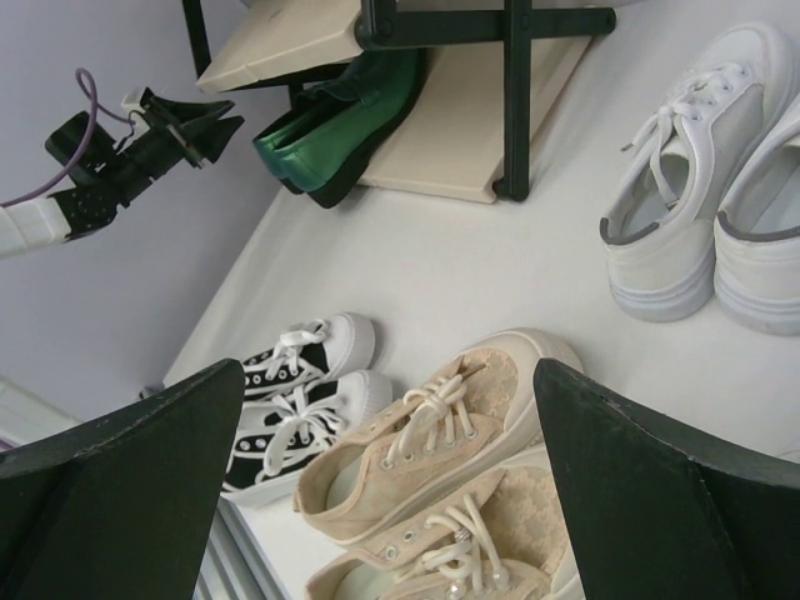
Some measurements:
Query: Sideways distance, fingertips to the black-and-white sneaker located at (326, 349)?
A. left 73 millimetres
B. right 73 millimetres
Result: A.
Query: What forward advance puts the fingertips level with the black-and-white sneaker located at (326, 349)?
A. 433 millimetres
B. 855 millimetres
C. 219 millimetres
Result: C.
